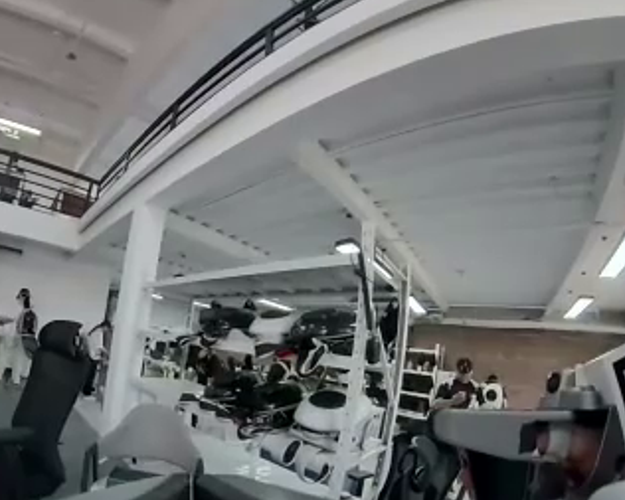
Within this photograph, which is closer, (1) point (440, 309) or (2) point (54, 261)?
(2) point (54, 261)

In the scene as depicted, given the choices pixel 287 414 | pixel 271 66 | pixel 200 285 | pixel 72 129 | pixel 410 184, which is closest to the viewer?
pixel 287 414

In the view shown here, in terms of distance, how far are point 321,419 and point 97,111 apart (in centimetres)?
754.3

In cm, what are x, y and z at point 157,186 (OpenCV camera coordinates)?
(-129.9, -61.8, 242.9)

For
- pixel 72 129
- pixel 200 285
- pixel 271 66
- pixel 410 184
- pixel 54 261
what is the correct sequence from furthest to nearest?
pixel 72 129, pixel 54 261, pixel 410 184, pixel 200 285, pixel 271 66

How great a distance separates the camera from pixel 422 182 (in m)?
2.710

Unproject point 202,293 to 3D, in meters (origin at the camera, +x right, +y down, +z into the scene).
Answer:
(-0.950, 0.365, 2.519)

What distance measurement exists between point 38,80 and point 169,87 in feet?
10.419

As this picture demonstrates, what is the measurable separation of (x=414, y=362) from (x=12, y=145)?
1029.7 centimetres

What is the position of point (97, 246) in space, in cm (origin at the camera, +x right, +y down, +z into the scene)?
(-323.2, -22.5, 387.8)

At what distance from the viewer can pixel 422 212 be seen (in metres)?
3.176

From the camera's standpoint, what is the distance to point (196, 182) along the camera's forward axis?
229.8cm

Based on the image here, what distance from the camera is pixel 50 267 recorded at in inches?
151.25

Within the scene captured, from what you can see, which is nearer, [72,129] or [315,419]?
[315,419]

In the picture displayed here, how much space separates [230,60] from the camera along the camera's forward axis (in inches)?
107.69

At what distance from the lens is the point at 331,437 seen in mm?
1162

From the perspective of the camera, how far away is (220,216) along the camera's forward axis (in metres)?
3.512

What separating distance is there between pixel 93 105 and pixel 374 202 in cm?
632.5

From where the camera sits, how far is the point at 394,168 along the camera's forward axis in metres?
2.575

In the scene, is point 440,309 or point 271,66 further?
point 440,309

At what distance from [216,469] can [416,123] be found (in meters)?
2.601

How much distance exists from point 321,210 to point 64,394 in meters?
2.916

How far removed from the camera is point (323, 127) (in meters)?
1.804
